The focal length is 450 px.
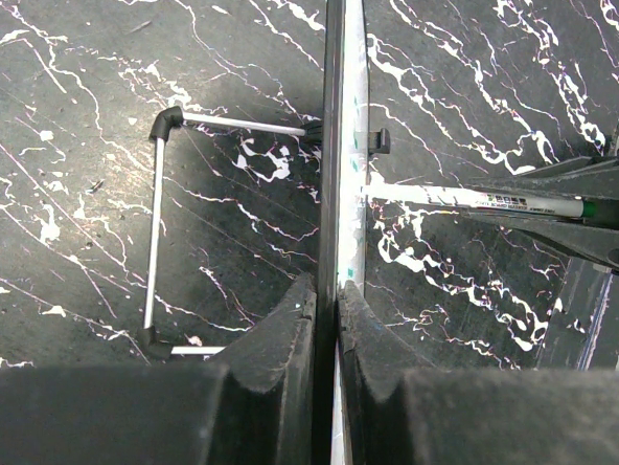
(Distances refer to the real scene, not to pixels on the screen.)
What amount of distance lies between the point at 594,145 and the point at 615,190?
1.136 feet

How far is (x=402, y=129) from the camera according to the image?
0.38 meters

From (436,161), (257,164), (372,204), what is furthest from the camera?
(436,161)

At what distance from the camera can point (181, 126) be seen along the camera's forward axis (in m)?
0.30

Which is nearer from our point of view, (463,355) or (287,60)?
(287,60)

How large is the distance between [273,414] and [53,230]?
26.9 cm

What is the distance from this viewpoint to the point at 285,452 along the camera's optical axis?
57 millimetres

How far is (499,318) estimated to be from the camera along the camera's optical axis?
41.5cm

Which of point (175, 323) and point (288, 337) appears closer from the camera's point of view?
point (288, 337)

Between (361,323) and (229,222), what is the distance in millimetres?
227

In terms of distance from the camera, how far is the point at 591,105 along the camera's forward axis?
1.615 feet

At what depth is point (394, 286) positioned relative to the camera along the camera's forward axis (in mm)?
368

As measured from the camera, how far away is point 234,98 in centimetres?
32.0

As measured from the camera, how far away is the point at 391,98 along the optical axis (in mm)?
377

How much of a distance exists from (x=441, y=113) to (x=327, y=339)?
0.33 metres

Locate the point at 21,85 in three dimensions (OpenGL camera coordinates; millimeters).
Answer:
(-167, 85, -268)

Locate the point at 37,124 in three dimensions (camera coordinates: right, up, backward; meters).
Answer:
(-0.159, 0.063, -0.270)

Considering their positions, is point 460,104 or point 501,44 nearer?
point 460,104

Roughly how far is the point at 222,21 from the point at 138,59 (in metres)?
0.07

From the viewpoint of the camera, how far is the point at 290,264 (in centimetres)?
33.1

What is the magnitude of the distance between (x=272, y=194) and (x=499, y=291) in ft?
0.78

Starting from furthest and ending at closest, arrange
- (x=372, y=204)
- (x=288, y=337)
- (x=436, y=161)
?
(x=436, y=161) → (x=372, y=204) → (x=288, y=337)

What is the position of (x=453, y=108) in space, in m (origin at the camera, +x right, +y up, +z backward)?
(0.131, 0.113, -0.405)
